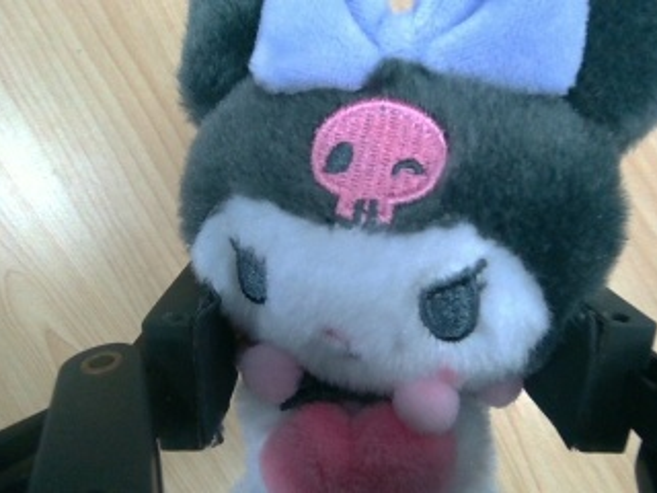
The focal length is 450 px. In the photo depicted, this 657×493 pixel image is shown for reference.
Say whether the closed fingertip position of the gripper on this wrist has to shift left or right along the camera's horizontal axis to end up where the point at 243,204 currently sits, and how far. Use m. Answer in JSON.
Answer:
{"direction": "left", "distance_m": 0.023}

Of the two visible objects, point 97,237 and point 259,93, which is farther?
point 97,237

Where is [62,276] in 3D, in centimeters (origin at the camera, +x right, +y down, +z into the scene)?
(-16.3, 1.8, 27.4)

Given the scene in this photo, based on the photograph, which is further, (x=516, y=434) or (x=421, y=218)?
(x=516, y=434)

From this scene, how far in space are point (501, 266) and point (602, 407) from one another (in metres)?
0.03

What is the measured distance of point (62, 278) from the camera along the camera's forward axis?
27.4 cm

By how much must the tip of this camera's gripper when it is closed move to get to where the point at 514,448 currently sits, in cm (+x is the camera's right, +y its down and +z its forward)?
(11.1, 12.4, 17.6)

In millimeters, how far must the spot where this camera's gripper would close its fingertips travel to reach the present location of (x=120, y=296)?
215

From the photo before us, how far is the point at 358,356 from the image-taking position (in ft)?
0.22

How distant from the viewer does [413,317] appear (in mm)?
64

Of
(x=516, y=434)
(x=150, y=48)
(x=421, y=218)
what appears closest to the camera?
(x=421, y=218)

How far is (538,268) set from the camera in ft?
0.20

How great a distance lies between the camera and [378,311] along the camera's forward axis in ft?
0.21

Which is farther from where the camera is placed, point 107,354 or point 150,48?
point 150,48

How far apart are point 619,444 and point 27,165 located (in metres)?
0.31

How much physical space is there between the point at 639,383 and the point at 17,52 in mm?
332

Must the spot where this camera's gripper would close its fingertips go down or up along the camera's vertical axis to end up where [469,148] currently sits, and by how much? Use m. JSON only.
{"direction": "up", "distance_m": 0.021}

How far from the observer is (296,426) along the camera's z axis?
0.226 feet

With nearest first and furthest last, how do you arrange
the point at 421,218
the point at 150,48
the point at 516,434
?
the point at 421,218 → the point at 150,48 → the point at 516,434

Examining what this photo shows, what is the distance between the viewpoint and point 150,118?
266mm

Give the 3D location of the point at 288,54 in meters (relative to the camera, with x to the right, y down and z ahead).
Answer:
(-0.005, -0.026, 0.059)

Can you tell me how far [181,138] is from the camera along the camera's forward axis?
268 millimetres

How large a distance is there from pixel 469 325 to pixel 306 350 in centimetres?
2.5

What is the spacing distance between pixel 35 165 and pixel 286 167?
0.887 feet

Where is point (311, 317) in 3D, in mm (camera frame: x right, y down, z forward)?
(-3, 11, 67)

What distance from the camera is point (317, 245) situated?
64 millimetres
